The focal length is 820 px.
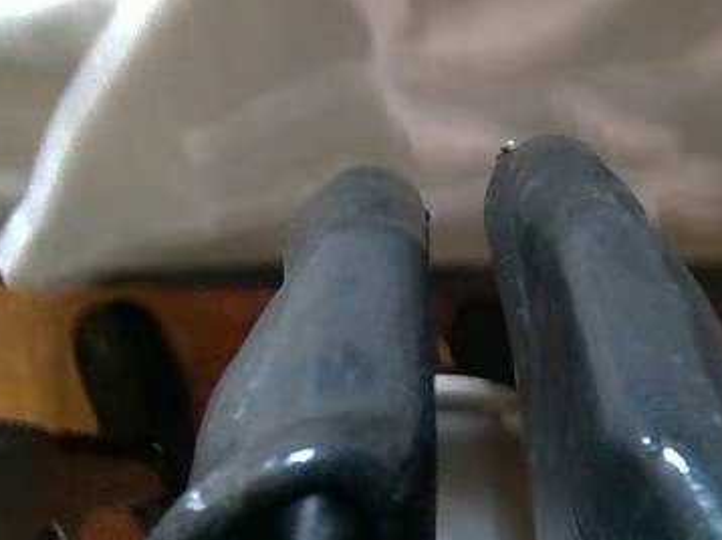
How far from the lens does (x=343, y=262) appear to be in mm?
67

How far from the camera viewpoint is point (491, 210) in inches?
3.65

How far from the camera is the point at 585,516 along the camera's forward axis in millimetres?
62

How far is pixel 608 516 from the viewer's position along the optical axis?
0.196 feet

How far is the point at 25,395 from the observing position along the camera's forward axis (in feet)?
2.398

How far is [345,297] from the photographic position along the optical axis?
0.209 ft

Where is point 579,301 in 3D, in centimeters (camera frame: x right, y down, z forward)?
(1.8, 0.3, 6.3)

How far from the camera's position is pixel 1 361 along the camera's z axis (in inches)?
28.82

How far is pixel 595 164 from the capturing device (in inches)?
3.28

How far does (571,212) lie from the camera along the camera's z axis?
2.86 inches
